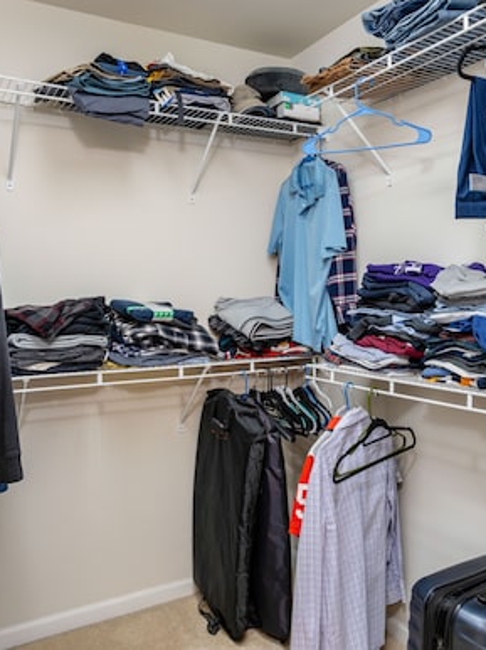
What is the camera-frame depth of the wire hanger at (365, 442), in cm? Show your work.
Edge pixels: (331, 474), (416, 435)
True span parallel to the image plane ≈ 34.3 cm
Span in the image = √((416 − 331)² + (474 − 435)²) = 94 px
Focal length ≈ 580 px
Distance = focal length × true span ÷ span in the image = 580 × 34.3 ÷ 94 = 211.6 cm
